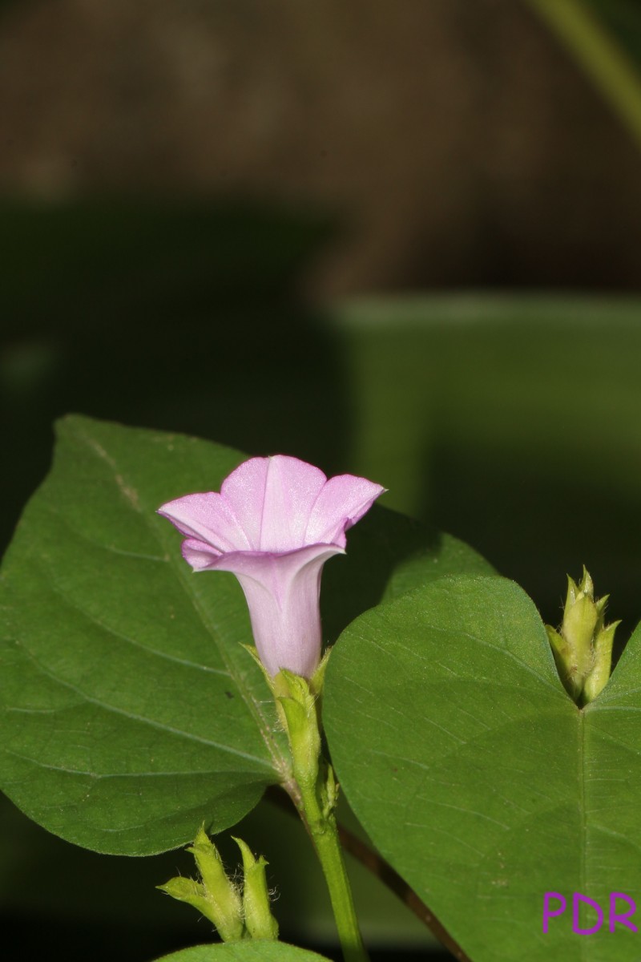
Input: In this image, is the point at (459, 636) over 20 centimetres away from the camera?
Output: No.
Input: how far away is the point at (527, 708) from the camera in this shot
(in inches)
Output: Approx. 5.2 inches.
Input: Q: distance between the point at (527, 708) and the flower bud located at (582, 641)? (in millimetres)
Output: Approx. 10 millimetres.
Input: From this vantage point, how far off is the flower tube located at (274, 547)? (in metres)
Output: Approx. 0.148 metres.
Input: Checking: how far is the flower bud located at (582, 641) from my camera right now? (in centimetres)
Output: Approx. 13.9 centimetres.
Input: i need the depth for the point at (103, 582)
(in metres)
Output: Approx. 0.158 metres.
